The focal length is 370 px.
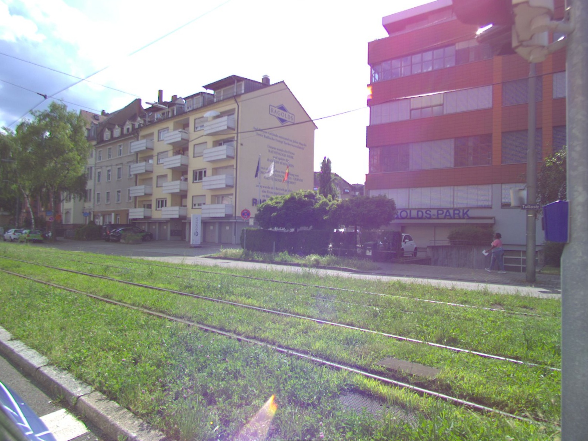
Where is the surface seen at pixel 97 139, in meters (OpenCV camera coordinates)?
(-30.66, -12.36, 58.02)

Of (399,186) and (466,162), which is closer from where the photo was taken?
(466,162)

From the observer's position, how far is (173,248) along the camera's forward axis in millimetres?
33260

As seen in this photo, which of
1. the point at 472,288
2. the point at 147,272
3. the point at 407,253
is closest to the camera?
the point at 472,288

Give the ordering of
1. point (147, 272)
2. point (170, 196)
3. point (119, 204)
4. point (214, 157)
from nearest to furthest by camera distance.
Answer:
point (147, 272) → point (214, 157) → point (170, 196) → point (119, 204)

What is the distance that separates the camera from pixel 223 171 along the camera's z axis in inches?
1525

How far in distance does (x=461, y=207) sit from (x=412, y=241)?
1116 centimetres

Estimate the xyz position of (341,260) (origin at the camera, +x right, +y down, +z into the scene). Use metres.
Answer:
(2.34, 1.92, 17.99)

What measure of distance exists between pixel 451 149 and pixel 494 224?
745 centimetres

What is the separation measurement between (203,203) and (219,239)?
4675 mm

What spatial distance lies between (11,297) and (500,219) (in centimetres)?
3235

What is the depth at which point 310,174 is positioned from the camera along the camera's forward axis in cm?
4520

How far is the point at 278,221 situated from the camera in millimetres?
23252

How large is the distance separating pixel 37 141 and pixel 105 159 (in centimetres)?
1637

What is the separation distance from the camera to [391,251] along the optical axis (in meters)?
19.4

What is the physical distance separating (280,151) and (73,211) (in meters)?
38.3

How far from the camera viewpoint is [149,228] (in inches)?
1864

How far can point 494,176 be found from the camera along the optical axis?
100.0 feet

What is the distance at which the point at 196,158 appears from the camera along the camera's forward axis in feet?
134

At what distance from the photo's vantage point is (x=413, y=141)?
34.4m

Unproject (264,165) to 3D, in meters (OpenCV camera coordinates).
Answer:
(-3.08, -5.64, 39.02)

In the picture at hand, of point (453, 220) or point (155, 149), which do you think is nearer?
point (453, 220)

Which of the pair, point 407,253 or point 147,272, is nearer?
point 147,272
